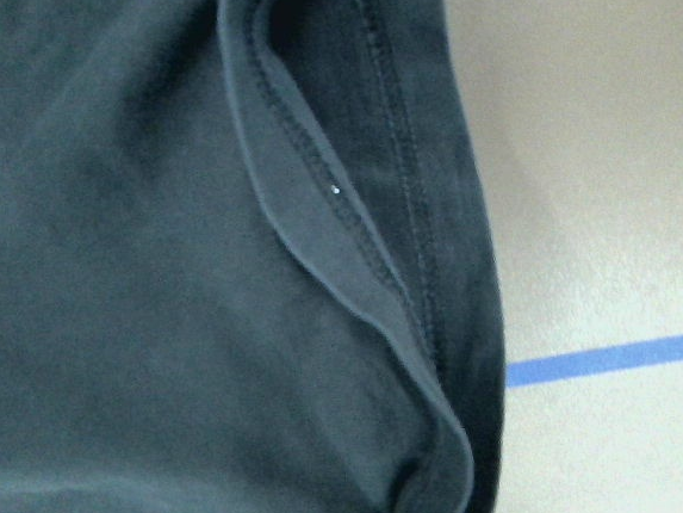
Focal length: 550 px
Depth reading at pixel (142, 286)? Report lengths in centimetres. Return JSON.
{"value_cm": 16.6}
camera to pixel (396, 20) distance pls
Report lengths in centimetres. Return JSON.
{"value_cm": 14.1}
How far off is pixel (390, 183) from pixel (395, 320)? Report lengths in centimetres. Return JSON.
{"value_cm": 3.8}
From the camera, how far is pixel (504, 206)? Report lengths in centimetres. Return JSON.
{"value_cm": 16.7}
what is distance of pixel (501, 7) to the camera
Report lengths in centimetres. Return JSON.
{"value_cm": 14.5}
